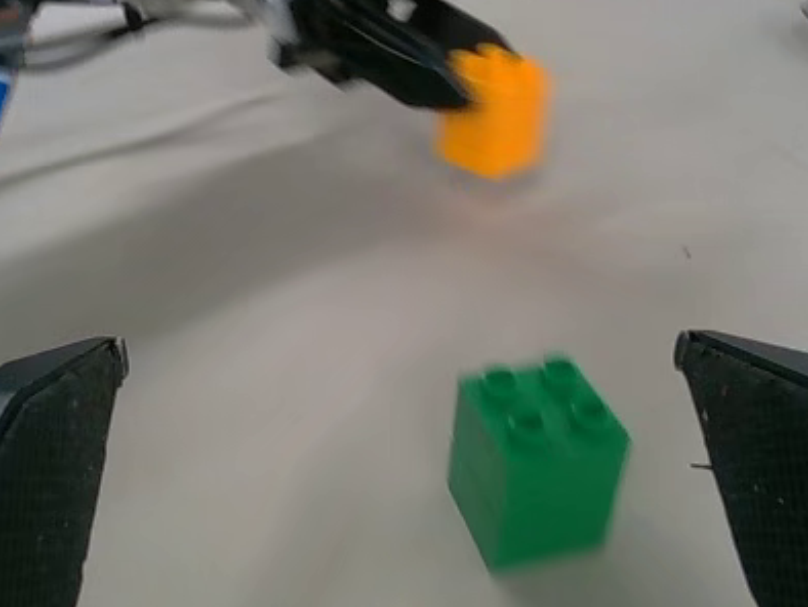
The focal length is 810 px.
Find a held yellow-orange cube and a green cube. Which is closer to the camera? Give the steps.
Held yellow-orange cube: pixel (495, 111), depth ≈ 33.1 cm
Green cube: pixel (538, 460), depth ≈ 18.3 cm
Comparison: 18.3 < 33.1
Closer to the camera: green cube
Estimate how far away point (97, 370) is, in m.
0.09
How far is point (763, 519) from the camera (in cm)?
8.3
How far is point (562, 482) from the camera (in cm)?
18.8
